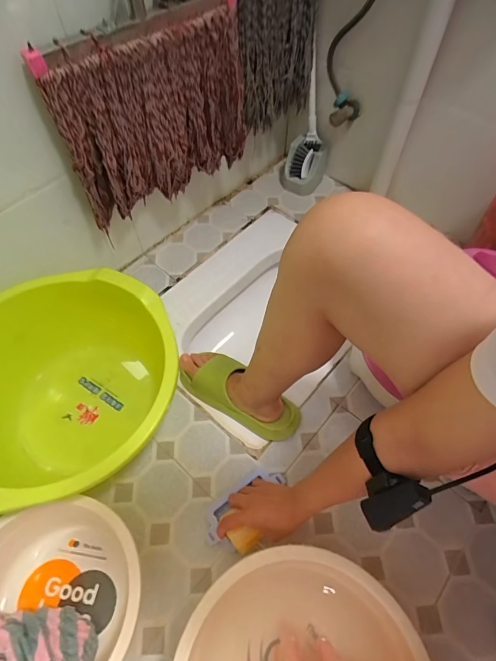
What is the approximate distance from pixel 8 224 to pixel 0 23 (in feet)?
1.19

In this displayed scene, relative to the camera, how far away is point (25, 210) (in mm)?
736

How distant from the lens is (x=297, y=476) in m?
0.67

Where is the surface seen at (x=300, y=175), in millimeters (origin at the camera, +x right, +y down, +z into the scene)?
(148, -441, 1033)

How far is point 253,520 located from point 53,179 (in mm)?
679

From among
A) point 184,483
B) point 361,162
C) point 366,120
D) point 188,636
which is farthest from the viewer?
point 361,162

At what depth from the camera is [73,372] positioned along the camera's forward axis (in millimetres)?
757

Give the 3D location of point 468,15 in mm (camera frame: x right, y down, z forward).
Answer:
(405, -580, 667)

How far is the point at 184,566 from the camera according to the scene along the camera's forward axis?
59.4cm

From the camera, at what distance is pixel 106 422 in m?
0.72

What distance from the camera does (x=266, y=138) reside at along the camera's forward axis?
0.94 meters

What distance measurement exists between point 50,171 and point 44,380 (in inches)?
15.47

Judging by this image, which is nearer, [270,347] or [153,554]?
[270,347]

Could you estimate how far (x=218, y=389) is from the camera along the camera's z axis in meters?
0.72

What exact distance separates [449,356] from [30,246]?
0.84 m

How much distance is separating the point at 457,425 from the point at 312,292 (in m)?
0.18

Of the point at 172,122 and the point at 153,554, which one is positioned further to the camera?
the point at 172,122

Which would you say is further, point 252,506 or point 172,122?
point 172,122

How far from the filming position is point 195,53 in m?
0.63

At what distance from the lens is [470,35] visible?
69.0 cm

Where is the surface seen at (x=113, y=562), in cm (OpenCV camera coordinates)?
(-22.2, 38.3, 59.8)

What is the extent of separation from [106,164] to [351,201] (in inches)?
20.49

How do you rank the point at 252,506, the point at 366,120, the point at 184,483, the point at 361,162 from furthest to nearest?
the point at 361,162 → the point at 366,120 → the point at 184,483 → the point at 252,506
